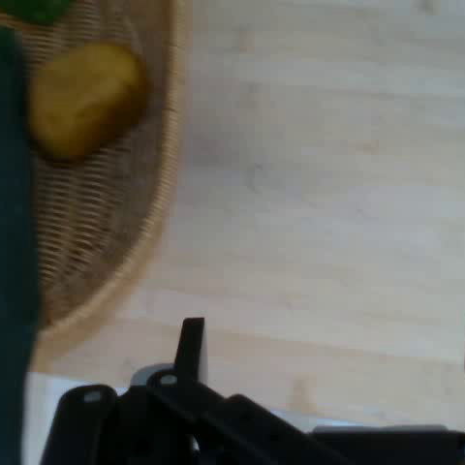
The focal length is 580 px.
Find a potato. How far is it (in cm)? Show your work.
Pixel: (89, 94)
Edges: (31, 132), (141, 62)
Span in pixels = sqrt((141 - 31)^2 + (132 - 62)^2) = 130 px
Actual span ≈ 8.9 cm
Depth = focal length * actual span / span in pixels = 580 * 8.9 / 130 = 39.7 cm
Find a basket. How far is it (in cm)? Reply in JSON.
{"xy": [102, 208], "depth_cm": 42.5}
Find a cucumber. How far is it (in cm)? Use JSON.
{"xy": [1, 160], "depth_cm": 37.2}
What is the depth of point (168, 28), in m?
0.421
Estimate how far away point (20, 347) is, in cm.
32.4
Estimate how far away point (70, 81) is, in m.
0.398
